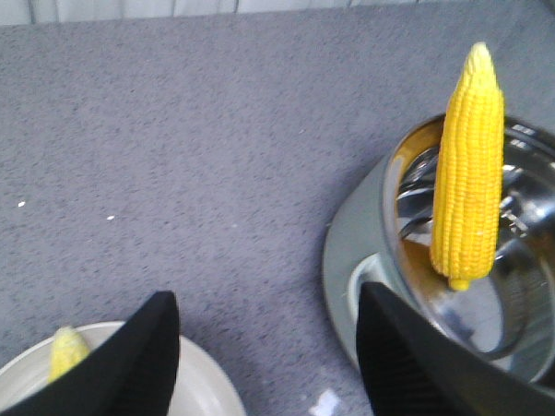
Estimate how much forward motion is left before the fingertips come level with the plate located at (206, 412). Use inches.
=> Around 6 in.
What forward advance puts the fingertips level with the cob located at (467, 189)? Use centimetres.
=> Around 21 cm.
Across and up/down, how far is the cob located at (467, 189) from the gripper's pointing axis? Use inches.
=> Right 6 in / down 2 in.
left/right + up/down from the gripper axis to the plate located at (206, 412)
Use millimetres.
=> Left 43 mm / down 195 mm.
